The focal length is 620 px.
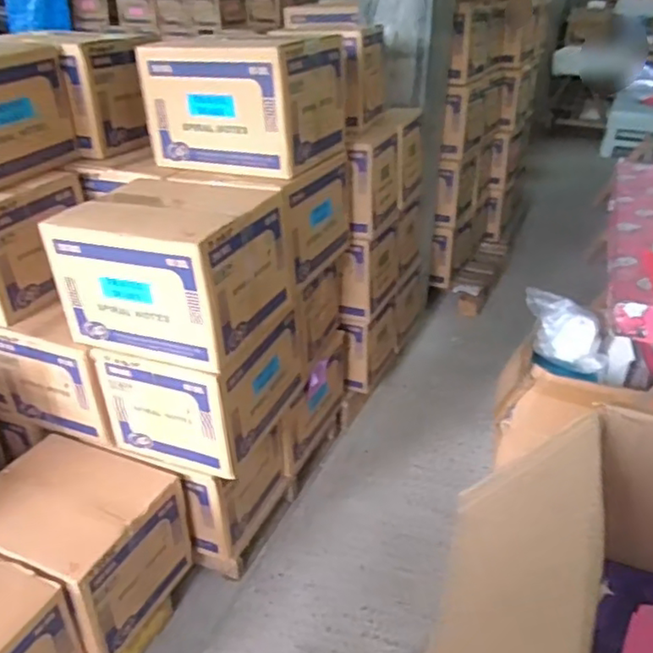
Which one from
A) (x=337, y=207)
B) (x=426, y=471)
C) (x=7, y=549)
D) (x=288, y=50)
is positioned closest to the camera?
(x=7, y=549)

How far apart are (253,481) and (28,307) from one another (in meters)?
0.771

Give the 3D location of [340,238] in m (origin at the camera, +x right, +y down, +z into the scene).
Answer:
(0.044, -0.275, 1.951)

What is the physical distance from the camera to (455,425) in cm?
243.1

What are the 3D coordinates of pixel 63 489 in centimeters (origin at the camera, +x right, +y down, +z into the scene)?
(-64.4, 39.8, 151.7)

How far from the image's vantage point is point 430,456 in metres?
2.273

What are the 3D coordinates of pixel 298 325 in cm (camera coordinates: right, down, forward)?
(-7.9, -0.4, 172.8)

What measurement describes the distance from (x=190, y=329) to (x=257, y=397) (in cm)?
31.5

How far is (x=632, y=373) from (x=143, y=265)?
4.731 ft

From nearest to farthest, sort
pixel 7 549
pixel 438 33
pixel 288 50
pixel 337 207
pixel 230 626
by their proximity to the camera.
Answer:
pixel 7 549 → pixel 288 50 → pixel 230 626 → pixel 337 207 → pixel 438 33

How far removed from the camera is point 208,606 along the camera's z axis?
5.615 ft

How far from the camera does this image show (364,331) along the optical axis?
7.252ft

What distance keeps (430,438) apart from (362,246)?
819 millimetres

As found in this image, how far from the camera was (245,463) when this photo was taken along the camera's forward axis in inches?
63.62

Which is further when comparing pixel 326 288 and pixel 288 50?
pixel 326 288

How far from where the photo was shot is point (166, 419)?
1.522 metres

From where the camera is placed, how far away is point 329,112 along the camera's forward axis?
1.700 meters

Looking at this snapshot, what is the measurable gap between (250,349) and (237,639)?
0.775 m

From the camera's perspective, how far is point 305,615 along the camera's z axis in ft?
5.508

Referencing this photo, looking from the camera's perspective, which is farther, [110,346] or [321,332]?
[321,332]

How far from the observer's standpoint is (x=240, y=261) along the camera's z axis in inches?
53.64

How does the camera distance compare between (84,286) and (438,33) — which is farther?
(438,33)

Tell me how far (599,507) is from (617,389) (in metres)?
1.390
